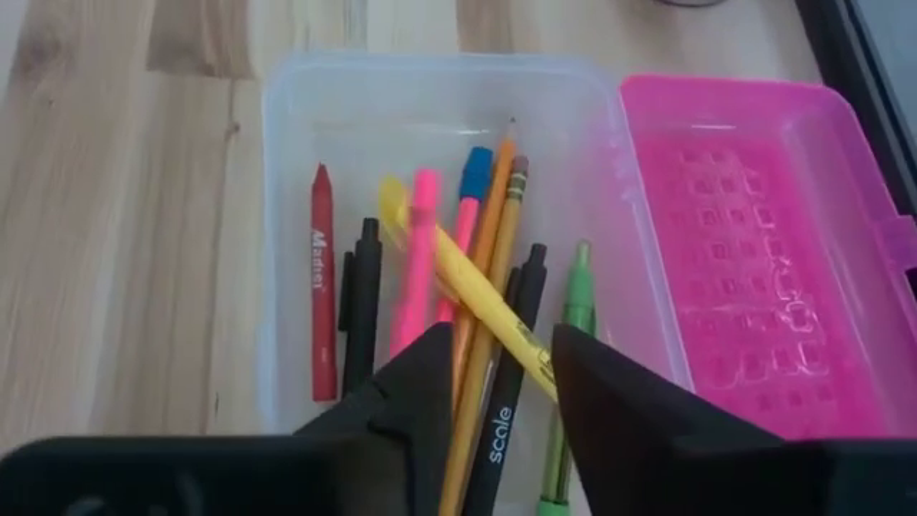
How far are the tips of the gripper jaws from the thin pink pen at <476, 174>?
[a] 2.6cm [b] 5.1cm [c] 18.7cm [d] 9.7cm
d
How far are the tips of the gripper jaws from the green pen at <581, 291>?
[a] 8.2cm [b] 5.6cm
a
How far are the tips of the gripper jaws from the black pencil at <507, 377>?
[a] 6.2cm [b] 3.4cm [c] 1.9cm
a
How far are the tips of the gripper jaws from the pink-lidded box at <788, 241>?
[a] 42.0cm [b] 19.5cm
b
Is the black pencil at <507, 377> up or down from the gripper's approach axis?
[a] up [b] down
b
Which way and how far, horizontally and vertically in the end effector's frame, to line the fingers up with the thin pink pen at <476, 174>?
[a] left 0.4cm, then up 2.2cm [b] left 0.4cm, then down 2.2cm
a
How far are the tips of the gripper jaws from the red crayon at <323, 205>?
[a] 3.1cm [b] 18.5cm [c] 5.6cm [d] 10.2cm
d
